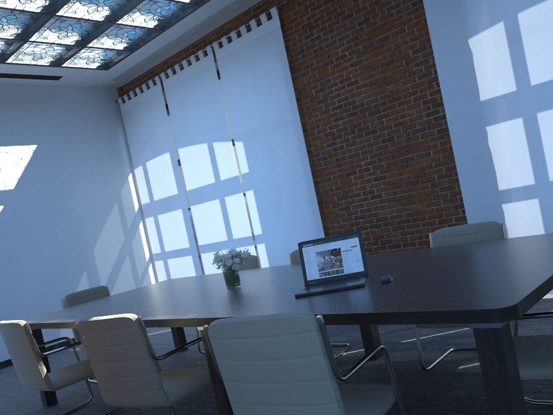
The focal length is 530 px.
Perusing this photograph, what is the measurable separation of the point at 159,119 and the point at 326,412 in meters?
7.19

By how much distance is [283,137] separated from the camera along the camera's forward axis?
6.80 metres

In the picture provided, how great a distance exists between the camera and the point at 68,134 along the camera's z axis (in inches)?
334

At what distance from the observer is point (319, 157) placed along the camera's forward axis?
657 cm

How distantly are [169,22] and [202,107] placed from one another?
1258 mm

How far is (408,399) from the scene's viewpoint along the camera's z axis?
321 centimetres

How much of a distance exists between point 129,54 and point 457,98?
4811 millimetres

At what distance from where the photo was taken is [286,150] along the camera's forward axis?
6796mm

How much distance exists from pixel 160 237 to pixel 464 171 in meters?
5.31

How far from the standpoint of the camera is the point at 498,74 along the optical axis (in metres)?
4.98

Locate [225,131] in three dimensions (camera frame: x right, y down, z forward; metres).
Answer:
(-0.72, -1.07, 7.50)

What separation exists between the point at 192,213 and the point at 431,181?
3950 mm

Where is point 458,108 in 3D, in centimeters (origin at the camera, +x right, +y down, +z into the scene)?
(179, -97, 527)

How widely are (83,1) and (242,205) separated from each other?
3.17m

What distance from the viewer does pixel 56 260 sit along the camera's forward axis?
7982 mm

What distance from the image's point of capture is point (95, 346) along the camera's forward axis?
3.05m

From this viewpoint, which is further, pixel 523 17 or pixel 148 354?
pixel 523 17

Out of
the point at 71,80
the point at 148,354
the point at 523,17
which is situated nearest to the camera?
the point at 148,354

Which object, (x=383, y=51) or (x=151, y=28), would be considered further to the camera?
(x=151, y=28)

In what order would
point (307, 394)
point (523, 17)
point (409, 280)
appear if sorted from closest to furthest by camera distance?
point (307, 394) < point (409, 280) < point (523, 17)

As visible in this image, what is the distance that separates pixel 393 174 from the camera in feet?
19.4

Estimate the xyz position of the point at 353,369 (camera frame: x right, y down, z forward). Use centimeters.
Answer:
(30, 63, 202)

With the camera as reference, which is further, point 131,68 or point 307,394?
point 131,68
